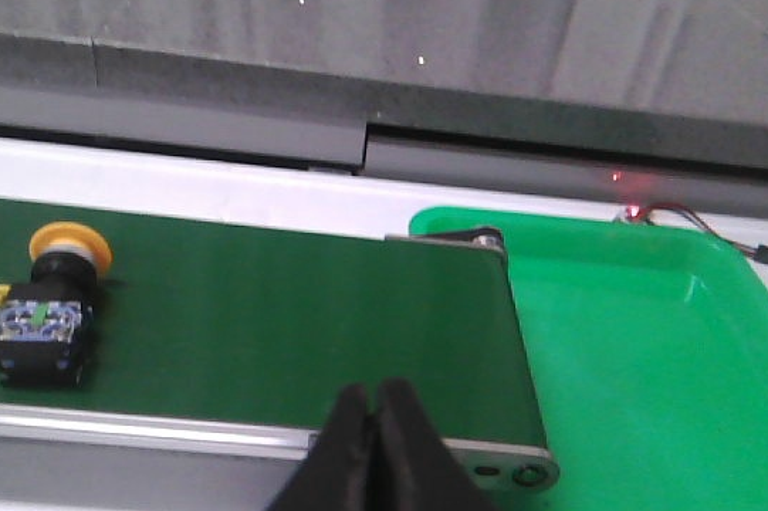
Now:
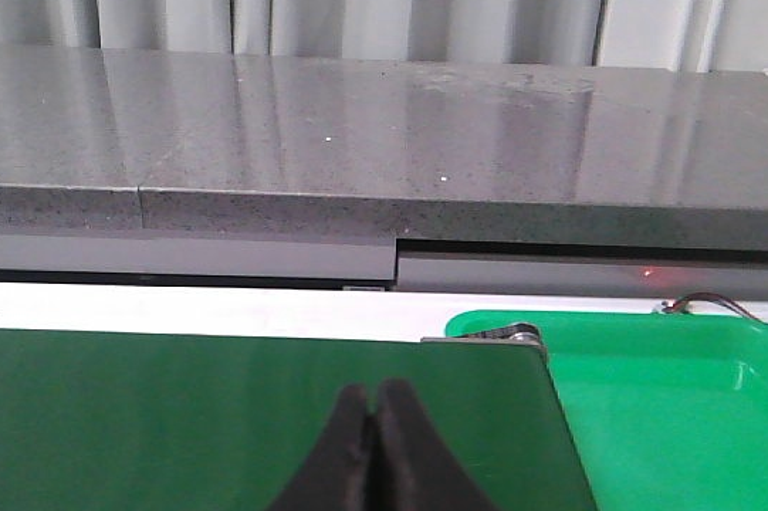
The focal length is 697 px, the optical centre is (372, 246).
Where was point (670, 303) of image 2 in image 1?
[634, 210]
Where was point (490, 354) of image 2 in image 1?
[452, 257]
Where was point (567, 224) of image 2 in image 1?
[543, 122]
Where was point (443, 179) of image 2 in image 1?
[421, 60]
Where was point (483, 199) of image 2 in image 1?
[461, 88]
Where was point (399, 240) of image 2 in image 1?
[370, 124]
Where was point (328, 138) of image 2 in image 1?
out of view
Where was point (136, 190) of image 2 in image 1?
[91, 44]
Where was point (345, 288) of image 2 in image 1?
[311, 169]
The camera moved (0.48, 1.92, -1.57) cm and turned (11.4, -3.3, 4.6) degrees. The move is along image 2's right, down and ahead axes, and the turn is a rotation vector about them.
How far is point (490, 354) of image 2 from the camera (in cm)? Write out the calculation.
Same point in image 1: (452, 257)
Lens distortion: small
Without the rotation = (452, 257) rotated by (-11.4, 3.3, -4.6) degrees = (502, 390)
Parallax in y = 390 - 354 = 36 px
Pixels from centre = 390 - 246 = 144 px
Depth = (focal length * move down - pixels from centre * move ahead) / parallax = (697 * 1.92 - 144 * (-1.57)) / 36 = (1338.24 - (-226.08)) / 36 = 1564.32 / 36 = 43.5 cm
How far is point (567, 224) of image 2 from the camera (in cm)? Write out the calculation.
Same point in image 1: (543, 122)
Lens distortion: small
Without the rotation = (543, 122) rotated by (-11.4, 3.3, -4.6) degrees = (578, 246)
Parallax in y = 246 - 224 = 22 px
Pixels from centre = 246 - 246 = 0 px
Depth = (focal length * move down - pixels from centre * move ahead) / parallax = (697 * 1.92 - 0 * (-1.57)) / 22 = (1338.24 - 0) / 22 = 1338.24 / 22 = 60.8 cm
